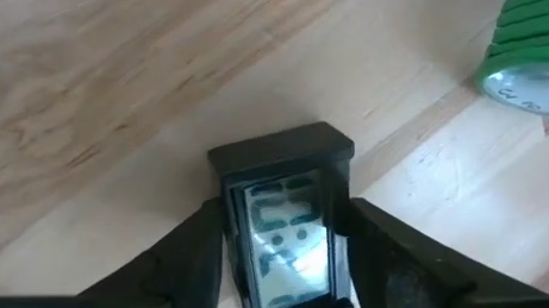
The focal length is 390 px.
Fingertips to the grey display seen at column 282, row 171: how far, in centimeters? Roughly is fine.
About 3 cm.
